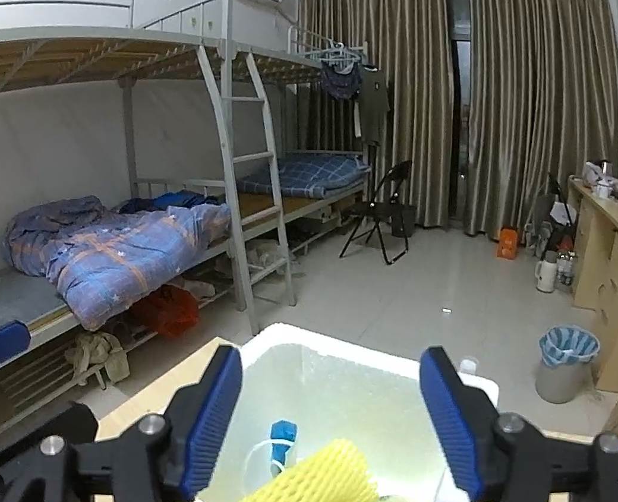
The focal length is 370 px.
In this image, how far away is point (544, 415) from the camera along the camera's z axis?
1155 mm

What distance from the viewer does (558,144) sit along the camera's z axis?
262.8 cm

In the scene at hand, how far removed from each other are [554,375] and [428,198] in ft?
8.050

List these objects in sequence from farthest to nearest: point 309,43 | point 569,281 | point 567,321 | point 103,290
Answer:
point 309,43 → point 569,281 → point 567,321 → point 103,290

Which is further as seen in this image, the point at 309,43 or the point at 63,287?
the point at 309,43

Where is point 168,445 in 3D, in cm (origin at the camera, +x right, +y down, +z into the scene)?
(-3.3, 4.4, 7.1)

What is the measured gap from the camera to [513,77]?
8.535ft

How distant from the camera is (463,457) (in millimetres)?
71

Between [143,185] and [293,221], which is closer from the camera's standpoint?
[143,185]

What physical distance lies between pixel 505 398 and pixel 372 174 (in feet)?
8.920

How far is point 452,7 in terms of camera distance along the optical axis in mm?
2800

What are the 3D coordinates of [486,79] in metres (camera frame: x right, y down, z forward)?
(1.584, -1.565, 2.756)

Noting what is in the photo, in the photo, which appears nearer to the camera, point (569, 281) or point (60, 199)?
point (60, 199)

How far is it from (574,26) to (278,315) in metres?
3.474

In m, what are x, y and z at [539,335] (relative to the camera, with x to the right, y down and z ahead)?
(1.270, 0.464, 1.686)

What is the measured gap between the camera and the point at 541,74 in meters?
2.489

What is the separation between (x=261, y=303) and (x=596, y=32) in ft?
11.924

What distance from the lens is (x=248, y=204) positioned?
2.472 m

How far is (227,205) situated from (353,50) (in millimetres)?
2078

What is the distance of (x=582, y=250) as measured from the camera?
1891 mm

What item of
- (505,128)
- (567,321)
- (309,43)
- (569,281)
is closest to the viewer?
(567,321)

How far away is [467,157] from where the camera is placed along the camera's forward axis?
123.05 inches

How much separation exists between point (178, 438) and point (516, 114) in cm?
344.4
